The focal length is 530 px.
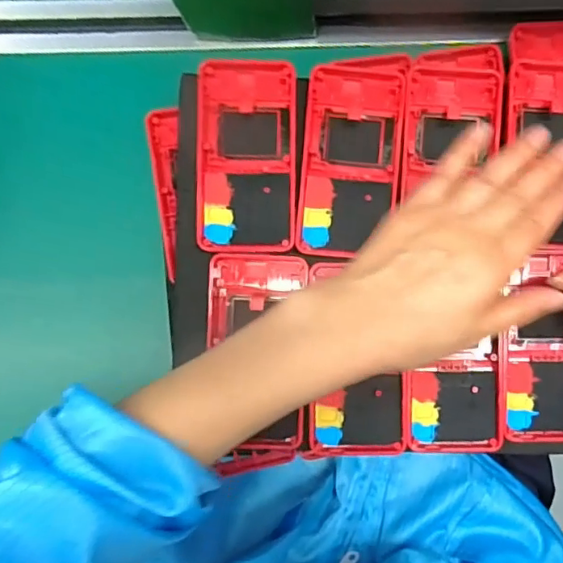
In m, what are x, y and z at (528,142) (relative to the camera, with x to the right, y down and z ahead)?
(0.144, -0.079, 0.295)

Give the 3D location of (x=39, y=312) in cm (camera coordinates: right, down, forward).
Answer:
(-20.6, 3.1, 51.3)

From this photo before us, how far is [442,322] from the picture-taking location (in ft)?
0.880

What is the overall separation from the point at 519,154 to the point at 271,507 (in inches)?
12.89

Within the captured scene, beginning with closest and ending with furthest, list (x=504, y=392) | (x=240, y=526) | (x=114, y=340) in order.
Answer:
(x=504, y=392) → (x=240, y=526) → (x=114, y=340)

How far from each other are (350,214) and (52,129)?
0.300 m

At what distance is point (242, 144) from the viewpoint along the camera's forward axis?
0.375 meters

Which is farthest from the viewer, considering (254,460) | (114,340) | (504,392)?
(114,340)

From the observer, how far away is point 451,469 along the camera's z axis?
39.2 cm

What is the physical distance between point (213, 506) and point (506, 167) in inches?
13.43

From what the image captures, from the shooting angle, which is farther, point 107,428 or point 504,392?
point 504,392

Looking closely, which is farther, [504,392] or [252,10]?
[252,10]

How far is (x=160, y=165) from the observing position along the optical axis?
40.2 centimetres

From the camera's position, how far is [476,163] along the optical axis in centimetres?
29.5

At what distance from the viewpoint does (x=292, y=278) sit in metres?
0.338

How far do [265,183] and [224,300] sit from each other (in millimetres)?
79

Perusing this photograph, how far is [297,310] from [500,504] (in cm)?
25.1

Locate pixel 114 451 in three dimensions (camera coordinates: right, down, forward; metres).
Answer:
(-0.081, 0.087, 0.280)

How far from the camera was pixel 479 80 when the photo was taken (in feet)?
1.154

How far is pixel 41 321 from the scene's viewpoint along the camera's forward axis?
0.514 metres

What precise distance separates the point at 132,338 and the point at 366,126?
0.345 m

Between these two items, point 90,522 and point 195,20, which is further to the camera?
point 195,20

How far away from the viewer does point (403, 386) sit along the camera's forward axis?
0.327 metres
